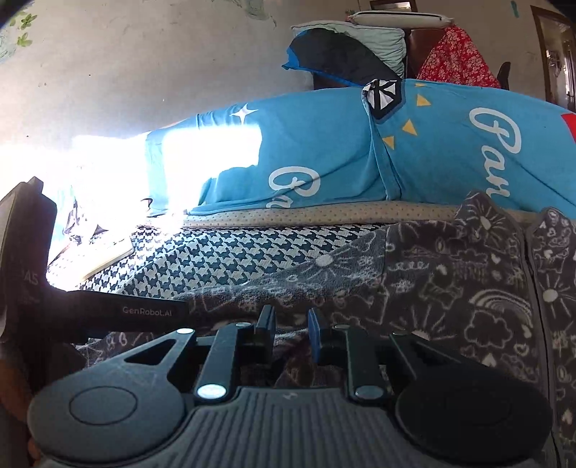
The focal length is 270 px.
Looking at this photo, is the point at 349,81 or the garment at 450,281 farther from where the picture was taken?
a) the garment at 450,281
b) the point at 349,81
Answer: b
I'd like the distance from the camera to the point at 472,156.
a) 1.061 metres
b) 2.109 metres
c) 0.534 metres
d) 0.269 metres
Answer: d
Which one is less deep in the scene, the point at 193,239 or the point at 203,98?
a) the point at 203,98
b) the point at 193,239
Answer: b
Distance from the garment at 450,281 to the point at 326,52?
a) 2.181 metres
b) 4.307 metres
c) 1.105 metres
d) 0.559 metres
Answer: c
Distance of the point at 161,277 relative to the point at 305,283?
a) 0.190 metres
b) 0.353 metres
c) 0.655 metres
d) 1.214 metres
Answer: a
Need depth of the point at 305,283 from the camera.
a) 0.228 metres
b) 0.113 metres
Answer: a
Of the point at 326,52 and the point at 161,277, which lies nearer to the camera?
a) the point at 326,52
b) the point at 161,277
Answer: b
